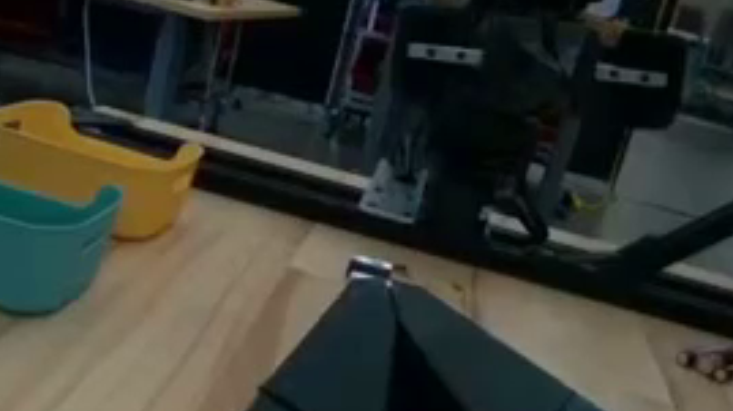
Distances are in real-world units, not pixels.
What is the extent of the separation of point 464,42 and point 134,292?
0.276 meters

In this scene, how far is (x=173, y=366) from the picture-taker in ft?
1.603

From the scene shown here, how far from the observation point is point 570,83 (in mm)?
582

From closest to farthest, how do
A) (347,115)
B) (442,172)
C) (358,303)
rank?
(358,303)
(442,172)
(347,115)

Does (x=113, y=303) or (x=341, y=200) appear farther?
(x=341, y=200)

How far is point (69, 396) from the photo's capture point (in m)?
0.435

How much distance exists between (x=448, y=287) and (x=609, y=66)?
0.215 m

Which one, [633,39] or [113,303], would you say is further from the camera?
[633,39]

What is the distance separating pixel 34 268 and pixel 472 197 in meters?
0.389

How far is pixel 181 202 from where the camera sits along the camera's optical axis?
0.665 m

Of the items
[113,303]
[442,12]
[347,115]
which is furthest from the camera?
[347,115]

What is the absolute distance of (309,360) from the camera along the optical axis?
0.083 meters

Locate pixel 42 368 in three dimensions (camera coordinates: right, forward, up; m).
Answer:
(-0.169, 0.452, -0.085)

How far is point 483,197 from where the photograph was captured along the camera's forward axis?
759 mm

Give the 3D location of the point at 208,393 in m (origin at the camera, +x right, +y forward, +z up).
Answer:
(-0.085, 0.471, -0.100)

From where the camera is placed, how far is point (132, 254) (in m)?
0.614

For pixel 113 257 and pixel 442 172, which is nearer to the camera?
pixel 113 257

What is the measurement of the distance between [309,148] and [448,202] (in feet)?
9.689

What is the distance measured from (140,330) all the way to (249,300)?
3.65 inches

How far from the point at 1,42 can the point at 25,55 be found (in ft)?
0.527

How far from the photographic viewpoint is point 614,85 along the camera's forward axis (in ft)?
1.978

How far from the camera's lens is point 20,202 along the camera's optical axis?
1.877 feet

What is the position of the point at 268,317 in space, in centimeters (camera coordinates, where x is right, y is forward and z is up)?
(-6.5, 57.5, -7.2)
